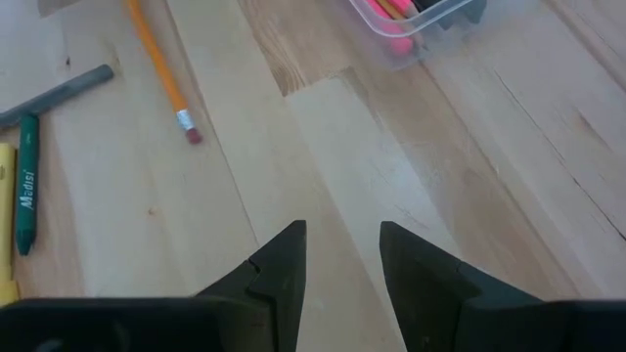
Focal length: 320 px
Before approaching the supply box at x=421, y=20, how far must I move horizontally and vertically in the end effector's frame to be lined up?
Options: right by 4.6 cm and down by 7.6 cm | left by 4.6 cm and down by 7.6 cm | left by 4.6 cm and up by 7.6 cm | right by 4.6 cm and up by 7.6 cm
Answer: right by 4.6 cm and up by 7.6 cm
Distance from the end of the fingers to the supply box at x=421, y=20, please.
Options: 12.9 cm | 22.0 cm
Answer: 12.9 cm
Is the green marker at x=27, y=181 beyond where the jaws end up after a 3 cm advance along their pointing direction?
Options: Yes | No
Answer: Yes
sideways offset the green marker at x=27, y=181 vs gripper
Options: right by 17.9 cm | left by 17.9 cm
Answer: left by 17.9 cm
